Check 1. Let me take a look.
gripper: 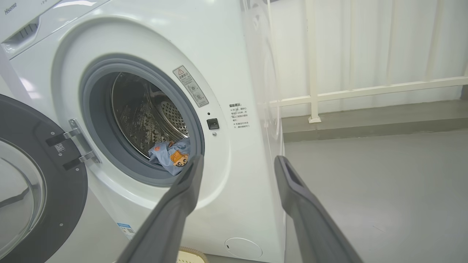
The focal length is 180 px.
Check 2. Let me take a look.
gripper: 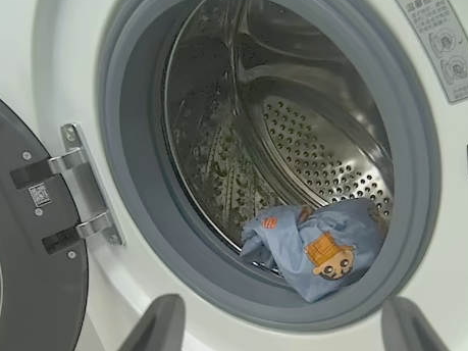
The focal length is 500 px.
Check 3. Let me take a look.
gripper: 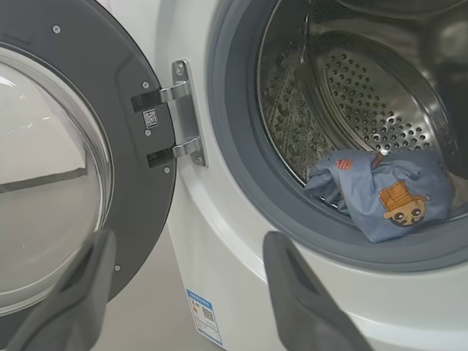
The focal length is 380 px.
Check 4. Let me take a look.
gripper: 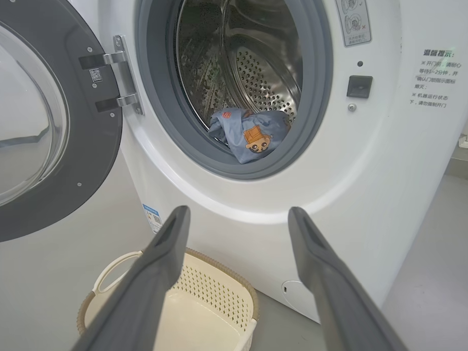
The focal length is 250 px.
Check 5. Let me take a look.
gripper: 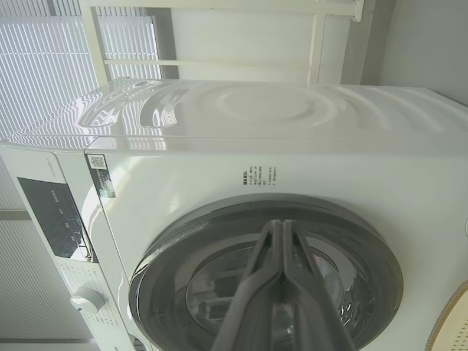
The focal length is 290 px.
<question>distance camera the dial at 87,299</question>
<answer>It's roughly 20.6 inches from the lens.</answer>
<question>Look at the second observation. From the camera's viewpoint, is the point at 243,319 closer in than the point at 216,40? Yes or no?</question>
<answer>yes</answer>
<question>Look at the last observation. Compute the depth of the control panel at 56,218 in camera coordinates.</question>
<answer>18.1 inches from the camera.</answer>
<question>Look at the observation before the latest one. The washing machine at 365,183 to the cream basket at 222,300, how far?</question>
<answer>Best guess: 13.8 inches.</answer>
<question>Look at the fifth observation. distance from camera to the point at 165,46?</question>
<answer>Depth: 42.4 inches.</answer>
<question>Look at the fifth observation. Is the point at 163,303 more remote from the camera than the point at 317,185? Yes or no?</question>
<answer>yes</answer>
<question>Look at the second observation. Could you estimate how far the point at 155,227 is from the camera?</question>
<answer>It's about 19.7 inches away.</answer>
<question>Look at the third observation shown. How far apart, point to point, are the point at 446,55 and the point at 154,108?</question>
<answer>I get 16.4 inches.</answer>
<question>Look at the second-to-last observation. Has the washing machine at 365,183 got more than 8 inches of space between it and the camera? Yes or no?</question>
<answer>yes</answer>
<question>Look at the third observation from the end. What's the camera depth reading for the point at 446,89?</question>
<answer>Approximately 23.0 inches.</answer>
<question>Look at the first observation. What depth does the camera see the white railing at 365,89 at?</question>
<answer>The camera is 37.4 inches from the white railing at 365,89.</answer>
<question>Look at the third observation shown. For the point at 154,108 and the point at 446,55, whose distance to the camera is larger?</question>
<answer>My answer is the point at 446,55.</answer>
